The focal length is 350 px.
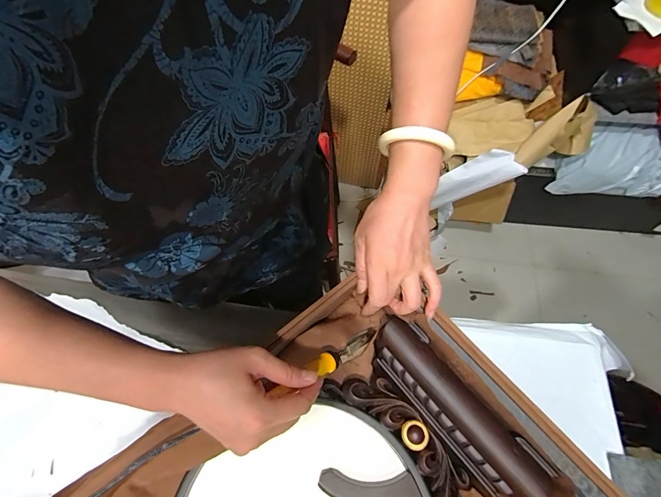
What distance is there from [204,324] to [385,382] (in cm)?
30.2

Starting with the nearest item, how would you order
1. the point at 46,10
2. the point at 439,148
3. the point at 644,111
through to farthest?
the point at 46,10 → the point at 439,148 → the point at 644,111

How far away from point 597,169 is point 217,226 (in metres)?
1.263

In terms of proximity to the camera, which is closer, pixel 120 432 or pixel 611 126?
pixel 120 432

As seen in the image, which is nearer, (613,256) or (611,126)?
(611,126)

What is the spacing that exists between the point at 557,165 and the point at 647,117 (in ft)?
0.763

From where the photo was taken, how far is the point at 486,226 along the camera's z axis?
1.535 metres

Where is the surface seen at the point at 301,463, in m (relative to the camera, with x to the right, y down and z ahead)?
(-0.036, 0.253, 0.421)

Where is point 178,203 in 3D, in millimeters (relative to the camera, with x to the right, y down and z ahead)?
(-100, -30, 221)

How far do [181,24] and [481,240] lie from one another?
1.552 m

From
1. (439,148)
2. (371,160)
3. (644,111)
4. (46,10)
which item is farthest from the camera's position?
(371,160)

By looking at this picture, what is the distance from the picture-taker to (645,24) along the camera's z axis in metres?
0.756

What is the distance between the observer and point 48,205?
160mm

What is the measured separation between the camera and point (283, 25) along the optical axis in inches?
6.73

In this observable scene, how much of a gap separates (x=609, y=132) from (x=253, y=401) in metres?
1.274

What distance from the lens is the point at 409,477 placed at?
0.392m

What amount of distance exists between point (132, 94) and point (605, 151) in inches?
52.32

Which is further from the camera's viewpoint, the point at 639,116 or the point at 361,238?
the point at 639,116

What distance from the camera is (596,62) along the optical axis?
873mm

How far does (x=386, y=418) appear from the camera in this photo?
40.7cm

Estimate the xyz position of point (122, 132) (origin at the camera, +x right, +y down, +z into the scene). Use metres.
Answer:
(-0.104, -0.058, 0.165)

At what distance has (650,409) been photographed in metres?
0.963

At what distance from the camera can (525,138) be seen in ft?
3.298
